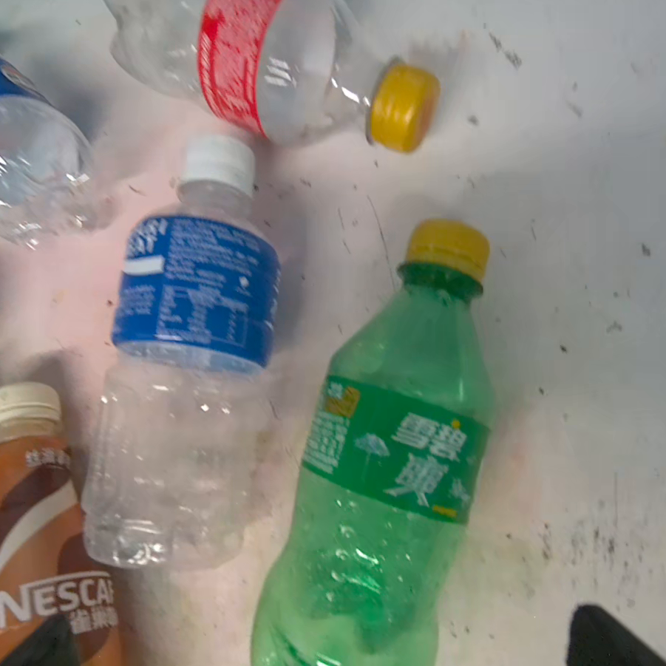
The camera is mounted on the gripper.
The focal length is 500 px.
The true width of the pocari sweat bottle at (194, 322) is 0.058 metres.
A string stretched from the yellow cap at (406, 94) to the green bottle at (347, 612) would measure 0.173 metres.
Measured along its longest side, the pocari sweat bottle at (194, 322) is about 0.158 metres.
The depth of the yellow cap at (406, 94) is 0.192 metres.
